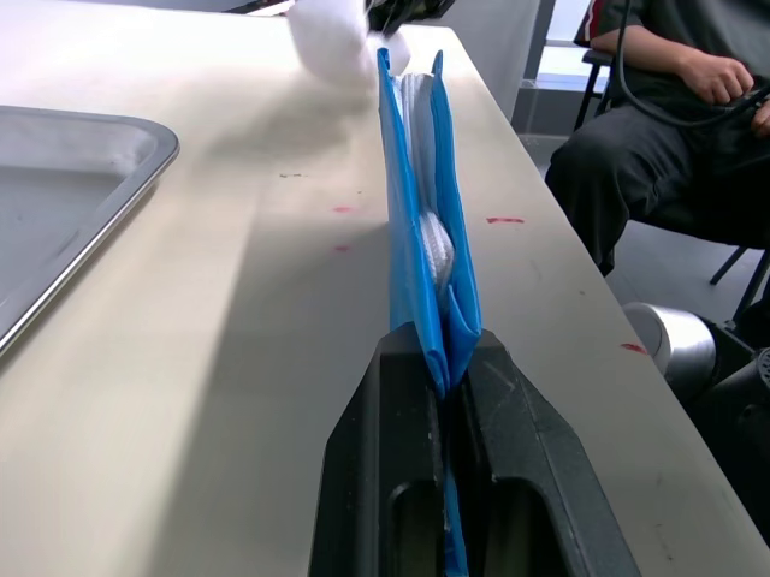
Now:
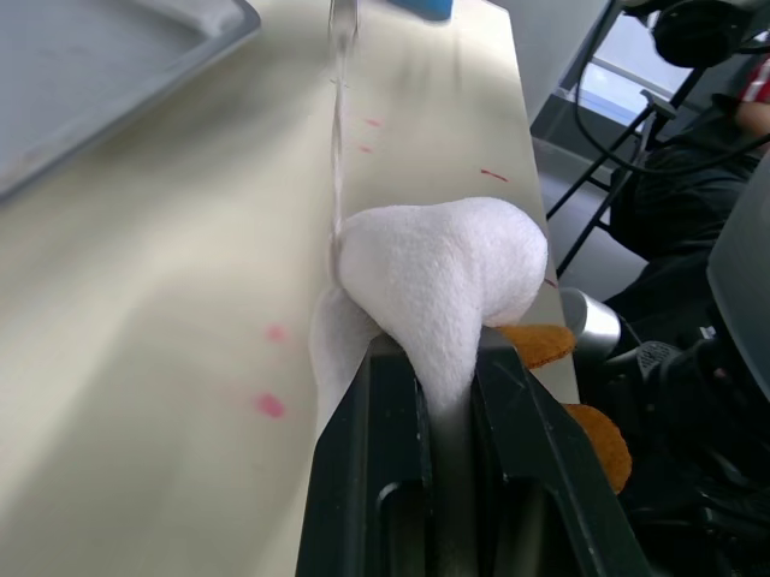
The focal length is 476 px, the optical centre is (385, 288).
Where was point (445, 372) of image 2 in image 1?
moved
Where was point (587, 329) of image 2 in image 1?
[674, 348]
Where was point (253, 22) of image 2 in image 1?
[170, 145]
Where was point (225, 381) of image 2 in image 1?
out of view
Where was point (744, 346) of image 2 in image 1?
out of view
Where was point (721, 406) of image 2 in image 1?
out of view
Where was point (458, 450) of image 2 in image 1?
on the gripper
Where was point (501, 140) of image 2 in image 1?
[497, 172]
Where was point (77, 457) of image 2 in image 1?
out of view
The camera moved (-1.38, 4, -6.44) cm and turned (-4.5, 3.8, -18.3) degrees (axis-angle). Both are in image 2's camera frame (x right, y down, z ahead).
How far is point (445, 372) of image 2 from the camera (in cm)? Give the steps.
Match in image 1: it moved, so can't triangulate
Estimated depth ≈ 7.0 cm
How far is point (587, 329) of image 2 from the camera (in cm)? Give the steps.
Match in image 1: (674, 348)
Lens distortion: small
Without the rotation = (674, 348) rotated by (4.5, -3.8, 18.3) degrees = (604, 388)
Parallax in y = 388 − 329 = 59 px
Pixels from centre = 388 − 288 = 100 px
Depth = (focal length × move down − pixels from centre × move ahead) ÷ parallax = (476 × 4 − 100 × (-6.44)) ÷ 59 = (1904 − (-644)) ÷ 59 = 2548 ÷ 59 = 43.2 cm
